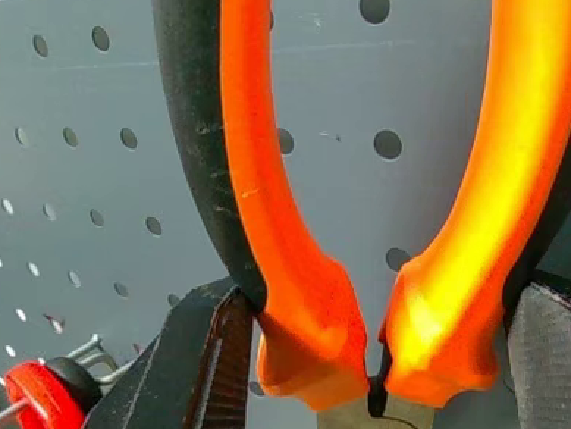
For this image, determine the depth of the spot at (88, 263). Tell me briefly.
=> Roughly 181mm.
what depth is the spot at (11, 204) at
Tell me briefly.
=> Somewhere near 195mm.
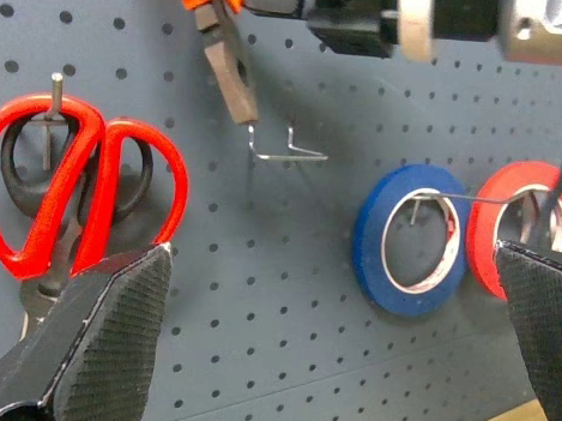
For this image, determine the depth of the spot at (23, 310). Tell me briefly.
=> Roughly 233mm.
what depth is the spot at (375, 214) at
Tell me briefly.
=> Somewhere near 321mm.
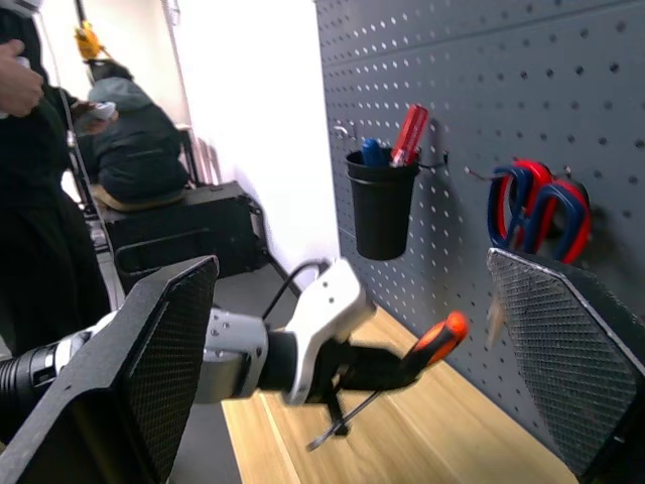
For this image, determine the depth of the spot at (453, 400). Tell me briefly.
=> Roughly 480mm.
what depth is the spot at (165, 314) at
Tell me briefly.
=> Somewhere near 71mm.
